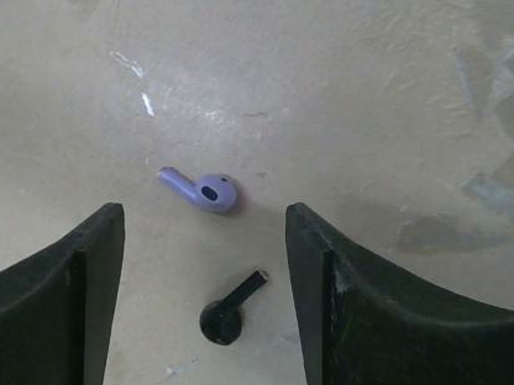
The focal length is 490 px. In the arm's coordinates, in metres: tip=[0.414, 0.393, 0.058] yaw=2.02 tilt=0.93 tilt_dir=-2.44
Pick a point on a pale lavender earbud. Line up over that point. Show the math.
Pale lavender earbud: pixel (215, 193)
Where the gripper would land: (233, 204)
Offset right in the image ≈ -0.007 m
Offset up in the image ≈ 0.004 m
Image right, in the arm's axes = (cos(yaw), sin(yaw)) = (cos(2.02), sin(2.02)) = (-0.434, 0.901)
Image up, in the arm's axes = (-sin(yaw), cos(yaw)) = (-0.901, -0.434)
Move = offset right × image right + offset up × image up = -0.007 × (-0.434, 0.901) + 0.004 × (-0.901, -0.434) = (-0.001, -0.008) m
New position = tip + move = (0.414, 0.393) + (-0.001, -0.008) = (0.413, 0.385) m
Distance to move = √((-0.001)² + (-0.008)²) = 0.008 m
Lined up before the move (within 0.02 m)? 0.008 < 0.02, so yes
